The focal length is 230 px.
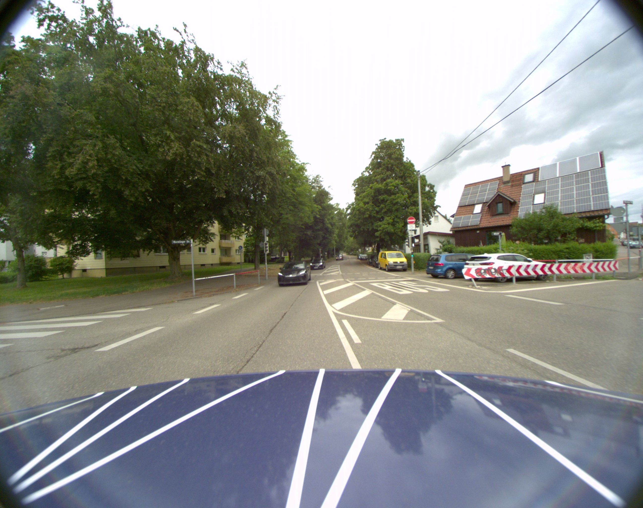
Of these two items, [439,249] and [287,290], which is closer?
[287,290]

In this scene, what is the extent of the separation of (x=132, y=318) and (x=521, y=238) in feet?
87.9

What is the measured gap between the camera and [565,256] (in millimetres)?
15684

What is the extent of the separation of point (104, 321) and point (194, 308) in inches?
106

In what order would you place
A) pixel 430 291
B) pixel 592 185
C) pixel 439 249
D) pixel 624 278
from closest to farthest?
pixel 430 291
pixel 624 278
pixel 592 185
pixel 439 249

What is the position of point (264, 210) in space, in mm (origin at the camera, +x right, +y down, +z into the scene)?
(-6124, -4853, 23747)

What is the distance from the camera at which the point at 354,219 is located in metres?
31.6

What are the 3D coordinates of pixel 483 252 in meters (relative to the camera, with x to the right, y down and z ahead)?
(13.04, -0.33, 18.30)

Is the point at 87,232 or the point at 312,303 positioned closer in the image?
the point at 312,303

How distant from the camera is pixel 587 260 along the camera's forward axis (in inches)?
604

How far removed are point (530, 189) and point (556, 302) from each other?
19.6 meters

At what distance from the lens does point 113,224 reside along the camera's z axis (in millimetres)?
14263

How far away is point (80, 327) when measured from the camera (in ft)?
23.2

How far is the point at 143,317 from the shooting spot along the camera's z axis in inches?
312

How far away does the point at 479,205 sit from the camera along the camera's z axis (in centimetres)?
2336

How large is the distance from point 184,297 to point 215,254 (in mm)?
28149

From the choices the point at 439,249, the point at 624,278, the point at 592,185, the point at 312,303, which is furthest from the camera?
the point at 439,249

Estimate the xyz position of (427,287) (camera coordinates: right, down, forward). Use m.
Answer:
(5.39, 1.58, 11.65)

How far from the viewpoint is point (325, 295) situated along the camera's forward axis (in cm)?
1063

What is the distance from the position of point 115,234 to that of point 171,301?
12787 mm

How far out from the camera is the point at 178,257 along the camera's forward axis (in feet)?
64.9

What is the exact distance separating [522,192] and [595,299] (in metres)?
18.8

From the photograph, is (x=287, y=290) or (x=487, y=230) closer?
(x=287, y=290)
